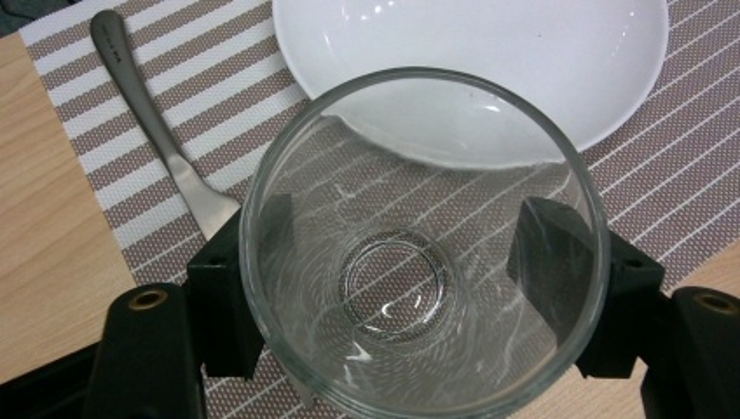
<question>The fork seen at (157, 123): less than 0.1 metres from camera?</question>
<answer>No</answer>
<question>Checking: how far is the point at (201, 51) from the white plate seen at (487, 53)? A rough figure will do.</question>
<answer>Just about 0.16 metres.</answer>
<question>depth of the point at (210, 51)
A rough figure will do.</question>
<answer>Its depth is about 0.21 metres.</answer>
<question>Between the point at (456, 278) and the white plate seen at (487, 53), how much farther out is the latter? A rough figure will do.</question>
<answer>Just about 0.04 metres.</answer>
